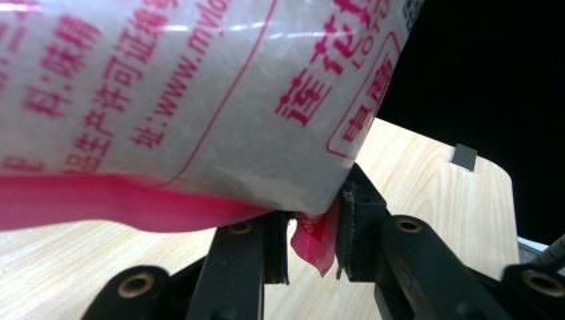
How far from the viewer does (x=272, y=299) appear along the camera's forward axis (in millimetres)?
147

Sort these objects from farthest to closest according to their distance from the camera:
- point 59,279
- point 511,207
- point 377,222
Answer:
1. point 511,207
2. point 59,279
3. point 377,222

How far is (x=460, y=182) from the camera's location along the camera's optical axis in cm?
25.1

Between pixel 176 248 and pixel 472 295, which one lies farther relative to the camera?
pixel 176 248

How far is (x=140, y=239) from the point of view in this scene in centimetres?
16.5

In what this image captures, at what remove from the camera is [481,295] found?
0.05m

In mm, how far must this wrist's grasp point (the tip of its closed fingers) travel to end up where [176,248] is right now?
95

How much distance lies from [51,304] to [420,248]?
159mm

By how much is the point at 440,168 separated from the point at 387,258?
22.8 cm

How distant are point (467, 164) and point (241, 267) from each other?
0.28m

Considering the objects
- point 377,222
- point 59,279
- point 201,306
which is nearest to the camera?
point 201,306

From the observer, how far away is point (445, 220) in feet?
0.69

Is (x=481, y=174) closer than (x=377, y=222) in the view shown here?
No

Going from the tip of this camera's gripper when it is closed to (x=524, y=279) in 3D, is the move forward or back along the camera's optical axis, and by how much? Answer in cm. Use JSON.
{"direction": "back", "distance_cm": 5.6}

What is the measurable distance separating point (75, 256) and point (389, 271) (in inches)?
6.28

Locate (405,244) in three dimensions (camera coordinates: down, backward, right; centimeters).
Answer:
(1.9, -6.5, 2.8)

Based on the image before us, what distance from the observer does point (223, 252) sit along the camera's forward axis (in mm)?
63

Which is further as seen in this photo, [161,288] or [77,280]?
[77,280]

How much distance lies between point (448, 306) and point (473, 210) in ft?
0.70

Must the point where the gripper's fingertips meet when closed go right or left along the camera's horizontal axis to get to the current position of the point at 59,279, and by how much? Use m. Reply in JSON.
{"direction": "left", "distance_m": 0.119}

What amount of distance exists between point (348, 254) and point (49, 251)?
0.16 meters

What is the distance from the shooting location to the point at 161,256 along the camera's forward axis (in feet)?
0.52

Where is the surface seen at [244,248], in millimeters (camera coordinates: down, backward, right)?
(20, -64, -8)

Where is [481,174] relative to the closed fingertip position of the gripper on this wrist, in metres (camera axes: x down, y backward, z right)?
(0.005, -0.152, 0.174)

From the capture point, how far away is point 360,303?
5.96 inches

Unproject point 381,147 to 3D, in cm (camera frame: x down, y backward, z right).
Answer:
(-1.3, -28.0, 9.6)

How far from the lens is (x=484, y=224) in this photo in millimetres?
212
